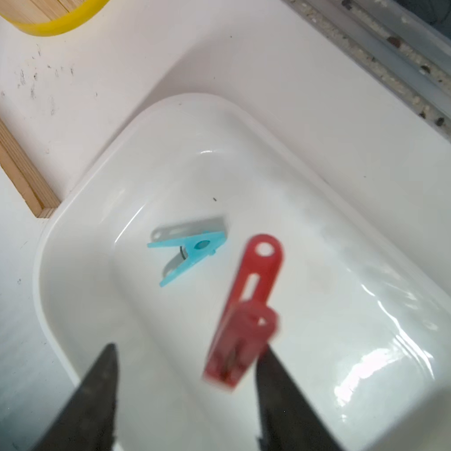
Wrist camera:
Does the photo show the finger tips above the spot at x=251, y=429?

Yes.

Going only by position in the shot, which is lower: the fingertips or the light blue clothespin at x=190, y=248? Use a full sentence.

The fingertips are lower in the shot.

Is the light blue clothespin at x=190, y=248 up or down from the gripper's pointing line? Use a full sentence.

To aim directly at the light blue clothespin at x=190, y=248, the end effector must shift, in its own frame, down.

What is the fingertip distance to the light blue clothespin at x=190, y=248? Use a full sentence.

From the fingertips, the distance to the light blue clothespin at x=190, y=248 comes to 4.4 inches.

